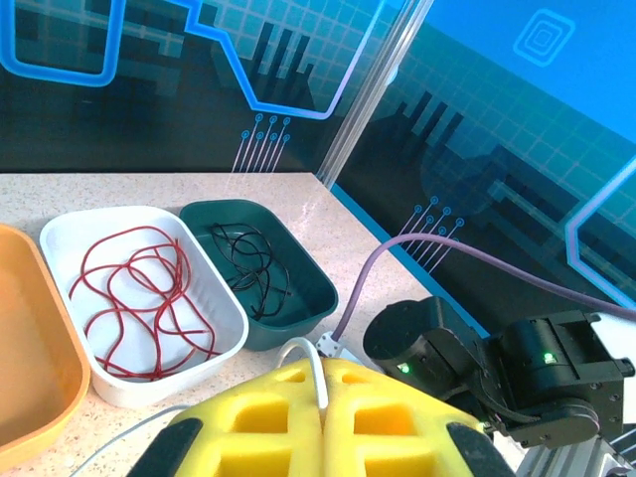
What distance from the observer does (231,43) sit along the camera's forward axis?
627 millimetres

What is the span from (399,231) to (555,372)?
2.148 feet

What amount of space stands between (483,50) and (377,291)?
500 mm

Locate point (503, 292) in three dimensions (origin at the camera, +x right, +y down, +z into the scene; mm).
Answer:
(364, 108, 756)

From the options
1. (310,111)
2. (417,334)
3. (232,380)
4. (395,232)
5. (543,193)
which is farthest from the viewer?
(395,232)

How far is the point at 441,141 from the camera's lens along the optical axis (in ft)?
2.65

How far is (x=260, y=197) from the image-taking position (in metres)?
0.79

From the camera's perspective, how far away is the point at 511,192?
72.6 cm

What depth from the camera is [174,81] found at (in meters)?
0.61

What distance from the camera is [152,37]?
1.796 feet

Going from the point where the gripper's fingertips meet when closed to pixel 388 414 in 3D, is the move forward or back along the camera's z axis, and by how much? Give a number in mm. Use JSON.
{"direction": "back", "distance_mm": 22}

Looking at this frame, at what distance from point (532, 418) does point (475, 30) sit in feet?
2.37

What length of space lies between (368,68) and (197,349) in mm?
694

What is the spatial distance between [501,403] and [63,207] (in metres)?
0.58

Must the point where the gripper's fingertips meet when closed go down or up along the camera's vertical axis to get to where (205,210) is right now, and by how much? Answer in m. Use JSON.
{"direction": "up", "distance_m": 0.076}

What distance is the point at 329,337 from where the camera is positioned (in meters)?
0.40

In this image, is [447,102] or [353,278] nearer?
[353,278]

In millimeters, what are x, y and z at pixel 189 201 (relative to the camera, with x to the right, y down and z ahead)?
(-224, -64, 673)

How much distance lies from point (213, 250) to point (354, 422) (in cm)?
55.2

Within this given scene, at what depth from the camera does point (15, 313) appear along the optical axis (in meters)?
0.39

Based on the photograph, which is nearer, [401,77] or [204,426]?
[204,426]

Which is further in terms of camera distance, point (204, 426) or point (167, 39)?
point (167, 39)

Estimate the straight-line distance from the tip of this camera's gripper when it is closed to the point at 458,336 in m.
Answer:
0.20

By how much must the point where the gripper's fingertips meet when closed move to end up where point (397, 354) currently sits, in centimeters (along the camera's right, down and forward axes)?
(5.4, 4.7, 17.5)

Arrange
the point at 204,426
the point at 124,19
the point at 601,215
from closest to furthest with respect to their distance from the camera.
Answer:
the point at 204,426, the point at 124,19, the point at 601,215

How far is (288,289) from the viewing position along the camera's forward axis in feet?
1.96

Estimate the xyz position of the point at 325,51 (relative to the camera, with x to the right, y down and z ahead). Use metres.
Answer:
(0.015, -0.365, 0.753)
